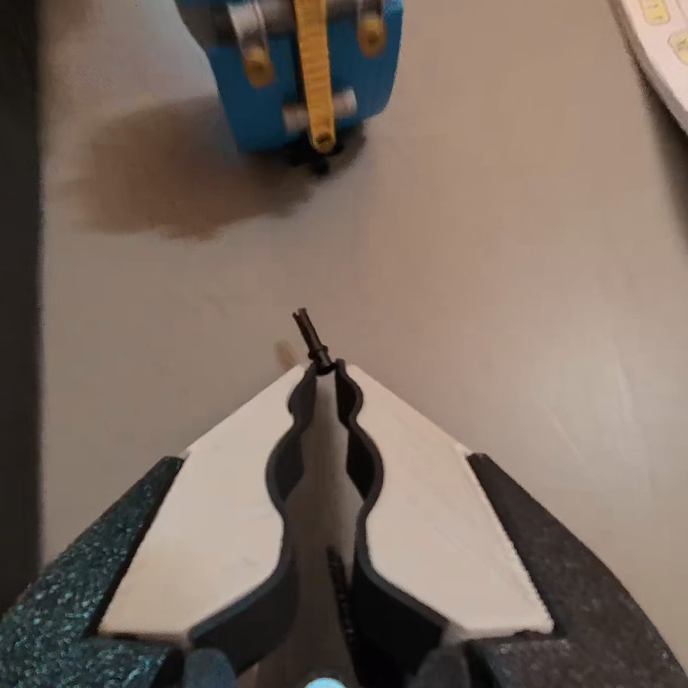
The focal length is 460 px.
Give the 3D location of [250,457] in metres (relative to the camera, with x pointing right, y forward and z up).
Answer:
(-0.019, 0.091, -0.024)

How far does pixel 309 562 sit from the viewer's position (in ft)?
0.481

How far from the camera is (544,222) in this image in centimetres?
19.0

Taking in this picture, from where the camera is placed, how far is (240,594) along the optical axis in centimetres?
6.2

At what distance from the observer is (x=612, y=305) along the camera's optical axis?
0.177m

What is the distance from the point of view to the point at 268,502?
0.079 metres

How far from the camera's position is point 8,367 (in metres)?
0.163

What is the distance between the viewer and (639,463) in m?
0.156

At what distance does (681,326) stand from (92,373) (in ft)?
0.718

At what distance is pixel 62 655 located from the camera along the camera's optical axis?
53 millimetres

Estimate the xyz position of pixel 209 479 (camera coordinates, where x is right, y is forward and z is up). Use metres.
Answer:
(-0.026, 0.085, -0.027)

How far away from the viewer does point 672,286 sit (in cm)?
17.9

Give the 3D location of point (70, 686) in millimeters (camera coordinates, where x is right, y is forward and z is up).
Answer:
(-34, 50, -43)

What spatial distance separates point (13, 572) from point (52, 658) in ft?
0.380
